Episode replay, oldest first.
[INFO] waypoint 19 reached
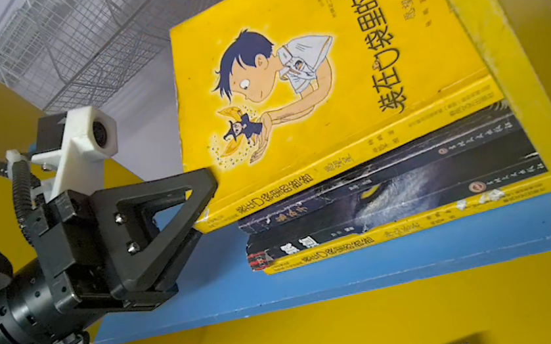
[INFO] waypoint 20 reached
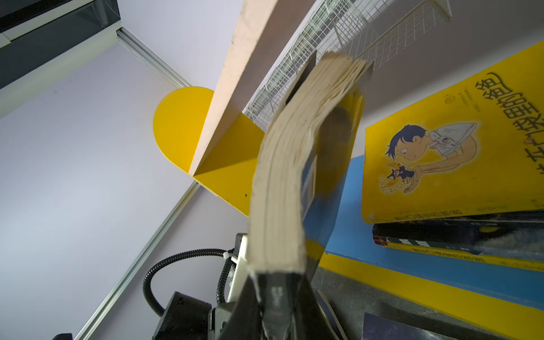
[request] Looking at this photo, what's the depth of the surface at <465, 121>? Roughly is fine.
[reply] 0.19 meters
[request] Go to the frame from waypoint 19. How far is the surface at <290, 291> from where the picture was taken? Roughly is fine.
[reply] 0.31 meters
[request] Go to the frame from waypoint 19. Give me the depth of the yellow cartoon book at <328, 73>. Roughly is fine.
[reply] 0.25 meters
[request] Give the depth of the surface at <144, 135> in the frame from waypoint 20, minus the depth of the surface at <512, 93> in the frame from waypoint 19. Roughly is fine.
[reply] 0.58 meters
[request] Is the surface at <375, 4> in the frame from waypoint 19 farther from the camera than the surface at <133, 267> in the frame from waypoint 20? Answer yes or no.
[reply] No
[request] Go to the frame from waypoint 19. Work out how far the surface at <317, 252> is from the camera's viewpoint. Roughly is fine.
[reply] 0.29 meters
